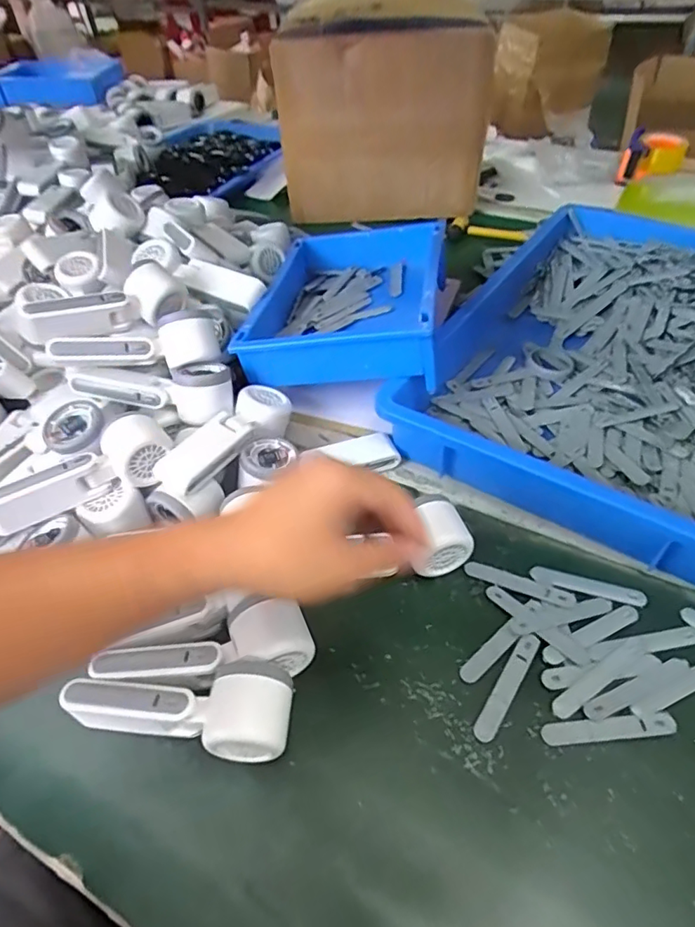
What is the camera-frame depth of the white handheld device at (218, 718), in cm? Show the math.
Edges: (59, 702), (293, 702)
Actual size across the line of sight: about 17.3 cm
Size in the image = 293 - 59 = 234 px
Focal length: about 560 px
Distance from the camera = focal length * actual size / size in the image = 560 * 17.3 / 234 = 41.4 cm
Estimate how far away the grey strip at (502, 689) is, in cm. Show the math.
Edges: (533, 634), (479, 742)
Actual size across the line of sight: about 9.4 cm
Size in the image = sqrt((533 - 479)^2 + (742 - 634)^2) = 121 px
Distance from the camera = focal length * actual size / size in the image = 560 * 9.4 / 121 = 43.5 cm
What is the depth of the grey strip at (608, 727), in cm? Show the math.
Edges: (541, 736), (676, 723)
Actual size across the line of sight: about 10.0 cm
Size in the image = sqrt((676 - 541)^2 + (736 - 723)^2) = 136 px
Distance from the camera = focal length * actual size / size in the image = 560 * 10.0 / 136 = 41.2 cm
